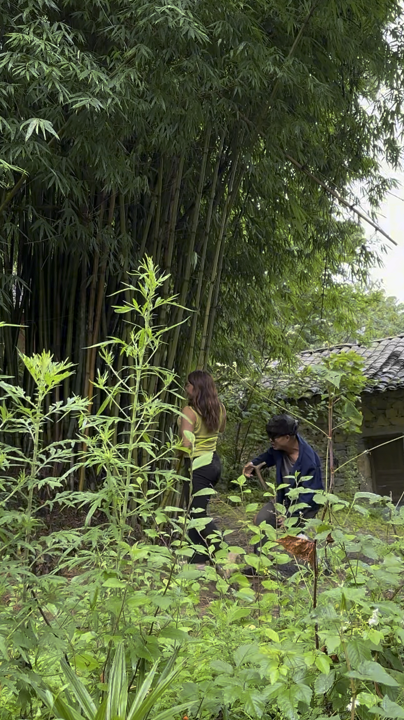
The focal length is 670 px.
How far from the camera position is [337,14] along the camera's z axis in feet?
14.8

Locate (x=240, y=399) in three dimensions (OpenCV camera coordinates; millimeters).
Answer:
(584, 602, 10293)

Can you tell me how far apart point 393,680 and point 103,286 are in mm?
4098

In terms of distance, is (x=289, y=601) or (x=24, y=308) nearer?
(x=289, y=601)

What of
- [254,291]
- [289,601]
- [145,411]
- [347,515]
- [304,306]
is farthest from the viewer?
[304,306]

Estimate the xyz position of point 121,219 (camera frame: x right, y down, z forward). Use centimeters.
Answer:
(-60, -104, 500)

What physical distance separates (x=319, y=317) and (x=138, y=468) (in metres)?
9.73

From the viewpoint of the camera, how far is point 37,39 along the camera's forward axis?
3.79 metres

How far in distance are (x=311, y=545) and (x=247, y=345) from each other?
6.63 m

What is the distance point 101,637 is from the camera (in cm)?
145

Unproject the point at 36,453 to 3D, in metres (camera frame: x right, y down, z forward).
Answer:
(-0.32, 0.18, 1.28)

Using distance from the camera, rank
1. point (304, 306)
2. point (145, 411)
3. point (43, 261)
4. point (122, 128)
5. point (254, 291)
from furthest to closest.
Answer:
point (304, 306)
point (254, 291)
point (43, 261)
point (122, 128)
point (145, 411)

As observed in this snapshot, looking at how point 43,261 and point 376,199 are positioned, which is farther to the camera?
point 376,199

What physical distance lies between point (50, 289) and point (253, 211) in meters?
2.25

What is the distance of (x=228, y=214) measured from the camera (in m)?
5.59

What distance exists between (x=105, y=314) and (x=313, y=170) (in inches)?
99.4

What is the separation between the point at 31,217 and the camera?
4.76 m

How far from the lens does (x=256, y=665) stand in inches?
57.4

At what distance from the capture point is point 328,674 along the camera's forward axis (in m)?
1.29

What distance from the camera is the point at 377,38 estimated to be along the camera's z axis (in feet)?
17.8

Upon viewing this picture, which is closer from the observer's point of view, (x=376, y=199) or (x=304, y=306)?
(x=376, y=199)

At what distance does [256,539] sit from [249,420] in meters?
8.18

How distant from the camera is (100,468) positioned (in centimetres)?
168
